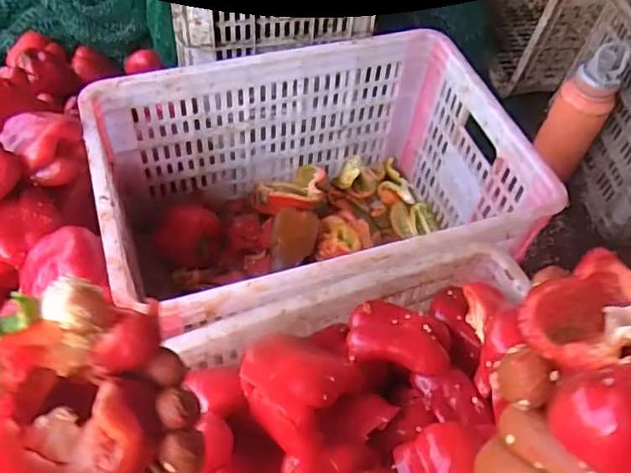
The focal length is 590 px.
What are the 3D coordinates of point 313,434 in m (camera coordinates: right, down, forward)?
(-0.002, 0.168, 0.497)

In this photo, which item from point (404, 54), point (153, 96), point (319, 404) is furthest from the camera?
point (404, 54)

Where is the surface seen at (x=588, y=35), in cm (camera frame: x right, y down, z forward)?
(48.4, -35.6, 104.6)

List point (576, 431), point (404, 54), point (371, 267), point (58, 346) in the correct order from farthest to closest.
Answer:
point (404, 54), point (371, 267), point (58, 346), point (576, 431)

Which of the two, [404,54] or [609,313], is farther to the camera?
[404,54]

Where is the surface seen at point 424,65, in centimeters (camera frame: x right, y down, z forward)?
(16.4, -25.9, 88.9)

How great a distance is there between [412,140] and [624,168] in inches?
13.65

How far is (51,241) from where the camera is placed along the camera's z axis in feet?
1.994

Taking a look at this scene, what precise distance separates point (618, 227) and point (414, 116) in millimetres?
394

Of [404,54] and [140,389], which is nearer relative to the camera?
[140,389]

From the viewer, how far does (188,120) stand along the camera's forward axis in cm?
82.2

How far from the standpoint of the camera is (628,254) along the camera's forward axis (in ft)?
3.399

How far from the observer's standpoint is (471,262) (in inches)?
25.06

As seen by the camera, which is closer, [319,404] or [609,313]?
[609,313]

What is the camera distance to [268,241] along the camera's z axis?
87.3 centimetres

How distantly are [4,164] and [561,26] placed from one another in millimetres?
976

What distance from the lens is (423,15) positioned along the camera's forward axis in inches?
44.94

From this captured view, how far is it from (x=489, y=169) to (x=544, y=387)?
1.932 ft

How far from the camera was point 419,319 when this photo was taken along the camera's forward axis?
1.877ft

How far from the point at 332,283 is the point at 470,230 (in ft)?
0.551

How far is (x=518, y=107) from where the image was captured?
1170mm

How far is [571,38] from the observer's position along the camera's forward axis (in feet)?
3.582

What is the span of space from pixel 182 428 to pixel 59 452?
51mm
